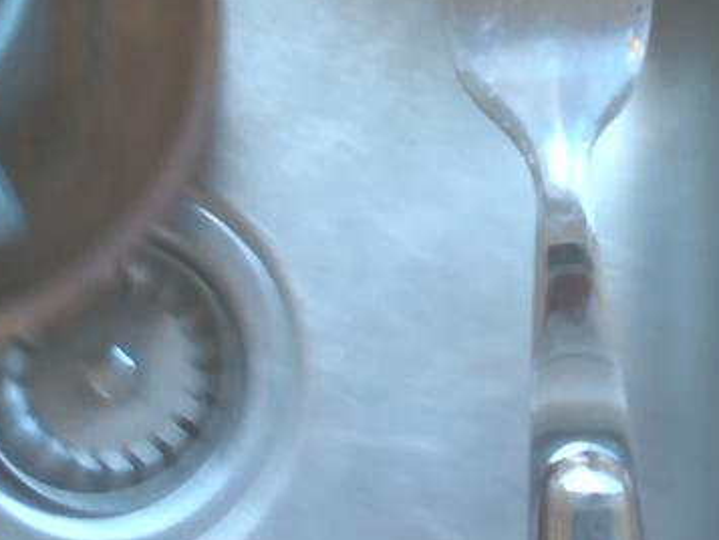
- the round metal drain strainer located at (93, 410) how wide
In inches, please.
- 2.9 in or so.
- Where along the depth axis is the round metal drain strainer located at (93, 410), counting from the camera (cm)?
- Depth: 35.6 cm.
